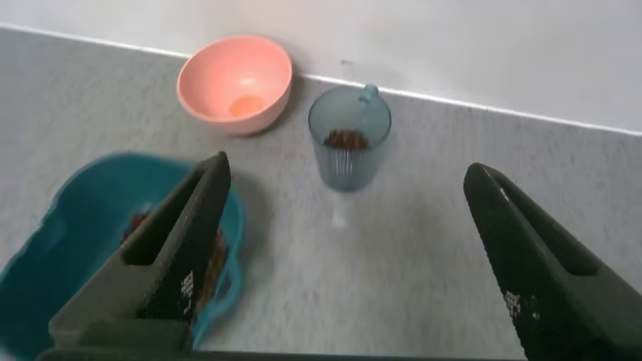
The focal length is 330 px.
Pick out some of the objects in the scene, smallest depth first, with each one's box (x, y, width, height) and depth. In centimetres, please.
clear gray cup: [308, 84, 83, 108]; 37.2 cm
brown beans: [324, 129, 46, 21]; 39.0 cm
pink bowl: [177, 35, 115, 99]; 48.1 cm

